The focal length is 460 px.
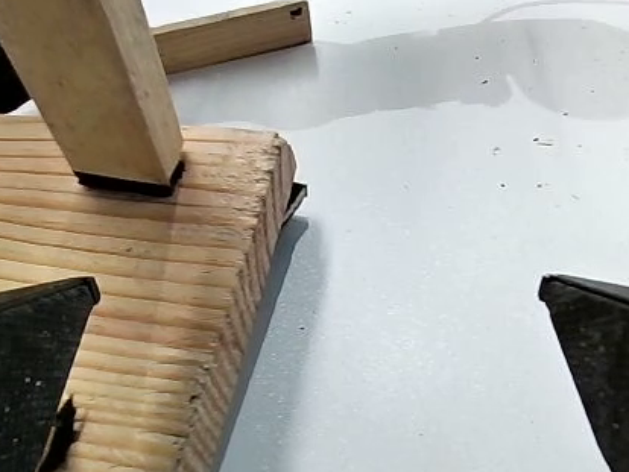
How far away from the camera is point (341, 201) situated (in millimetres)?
210

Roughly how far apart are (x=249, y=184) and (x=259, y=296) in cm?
4.0

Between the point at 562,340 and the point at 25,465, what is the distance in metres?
0.099

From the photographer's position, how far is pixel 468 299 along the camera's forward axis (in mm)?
170

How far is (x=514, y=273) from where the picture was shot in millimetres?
176

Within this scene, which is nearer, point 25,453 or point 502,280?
point 25,453

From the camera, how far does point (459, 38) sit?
0.949 ft

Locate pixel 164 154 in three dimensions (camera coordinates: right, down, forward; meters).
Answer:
(-0.051, -0.028, 0.157)

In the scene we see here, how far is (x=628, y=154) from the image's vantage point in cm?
21.3

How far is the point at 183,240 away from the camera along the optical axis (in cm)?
15.2

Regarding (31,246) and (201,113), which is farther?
(201,113)

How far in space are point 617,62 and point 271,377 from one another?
9.84 inches

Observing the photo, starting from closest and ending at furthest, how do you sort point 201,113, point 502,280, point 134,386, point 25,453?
point 25,453 → point 134,386 → point 502,280 → point 201,113

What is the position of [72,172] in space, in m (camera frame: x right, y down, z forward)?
(-0.093, -0.024, 0.175)

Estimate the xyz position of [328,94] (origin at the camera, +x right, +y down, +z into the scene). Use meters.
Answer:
(0.008, -0.080, 0.265)

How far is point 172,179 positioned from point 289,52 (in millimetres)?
170

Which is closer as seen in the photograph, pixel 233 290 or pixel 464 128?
pixel 233 290

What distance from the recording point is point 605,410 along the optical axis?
3.05 inches

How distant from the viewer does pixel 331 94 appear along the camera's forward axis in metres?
0.265

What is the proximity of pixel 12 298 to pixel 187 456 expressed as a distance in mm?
65

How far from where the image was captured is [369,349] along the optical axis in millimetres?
160

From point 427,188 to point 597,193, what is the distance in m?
0.069

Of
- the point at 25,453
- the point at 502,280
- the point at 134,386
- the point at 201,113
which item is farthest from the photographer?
the point at 201,113
